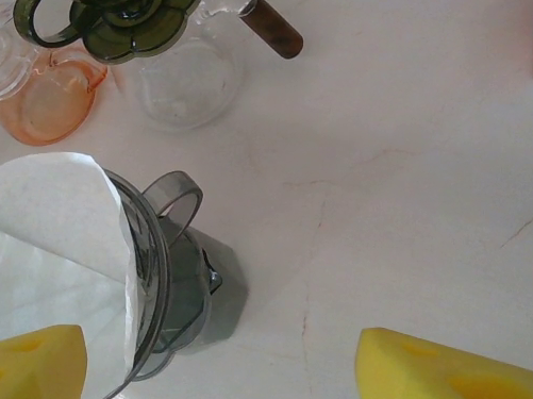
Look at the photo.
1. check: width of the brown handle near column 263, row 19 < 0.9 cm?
No
